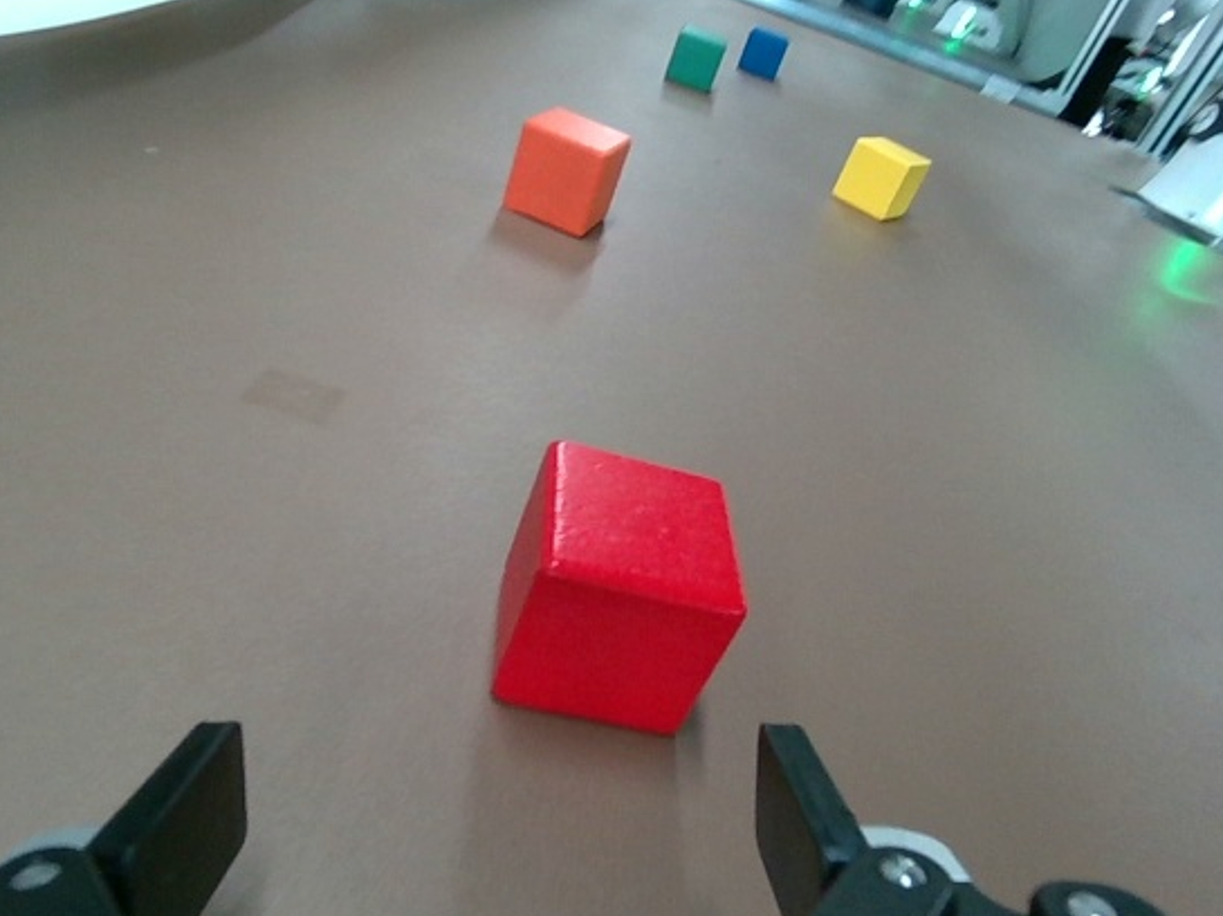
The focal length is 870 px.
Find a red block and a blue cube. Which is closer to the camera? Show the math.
Red block: pixel (622, 596), depth ≈ 19.2 cm
Blue cube: pixel (766, 48), depth ≈ 106.8 cm
Comparison: 19.2 < 106.8
Answer: red block
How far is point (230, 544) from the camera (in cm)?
22.8
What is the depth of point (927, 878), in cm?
10.2
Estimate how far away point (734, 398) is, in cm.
37.8
